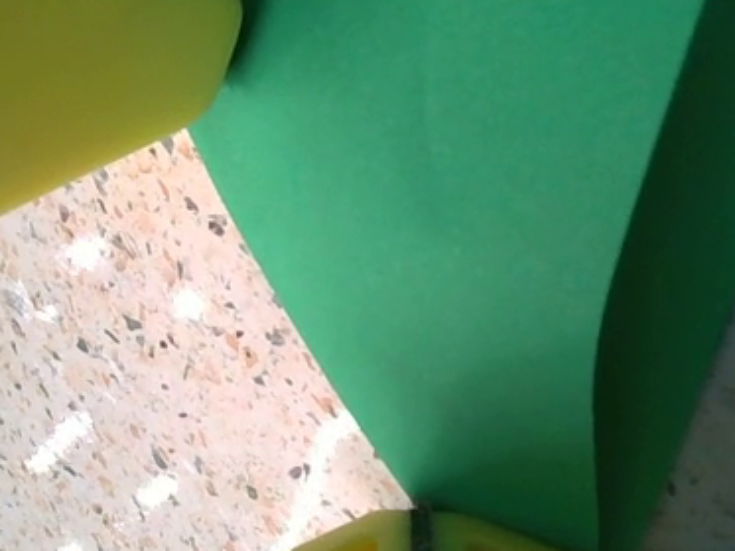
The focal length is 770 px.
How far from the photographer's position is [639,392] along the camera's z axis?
0.069m

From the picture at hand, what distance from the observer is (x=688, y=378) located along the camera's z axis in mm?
66

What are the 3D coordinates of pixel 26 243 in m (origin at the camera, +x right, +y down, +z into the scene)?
(-0.057, -0.005, 0.132)

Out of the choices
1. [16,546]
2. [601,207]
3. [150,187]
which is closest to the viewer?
[601,207]

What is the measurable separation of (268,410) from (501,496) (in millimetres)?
37

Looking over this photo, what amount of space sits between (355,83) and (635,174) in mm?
27

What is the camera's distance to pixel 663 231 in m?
0.062

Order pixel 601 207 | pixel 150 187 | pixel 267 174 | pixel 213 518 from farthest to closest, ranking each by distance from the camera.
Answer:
pixel 213 518 → pixel 150 187 → pixel 267 174 → pixel 601 207

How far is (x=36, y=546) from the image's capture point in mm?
182

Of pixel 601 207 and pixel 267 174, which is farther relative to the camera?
pixel 267 174

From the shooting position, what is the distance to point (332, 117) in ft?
0.245

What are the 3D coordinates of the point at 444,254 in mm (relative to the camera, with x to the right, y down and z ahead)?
(7, -2, 74)

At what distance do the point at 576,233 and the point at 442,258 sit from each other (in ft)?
0.045

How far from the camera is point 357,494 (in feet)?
0.335

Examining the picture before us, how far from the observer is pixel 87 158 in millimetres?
71

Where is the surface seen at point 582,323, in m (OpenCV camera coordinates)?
(0.019, 0.004, 0.069)

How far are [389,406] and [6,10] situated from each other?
5.5 centimetres

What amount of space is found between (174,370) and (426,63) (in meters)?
0.070

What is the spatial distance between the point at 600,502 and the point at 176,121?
2.27 inches

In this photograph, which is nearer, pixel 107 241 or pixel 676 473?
pixel 676 473

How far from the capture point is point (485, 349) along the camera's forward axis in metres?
0.076

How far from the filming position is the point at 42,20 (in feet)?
0.189

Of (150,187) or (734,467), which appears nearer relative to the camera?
(734,467)
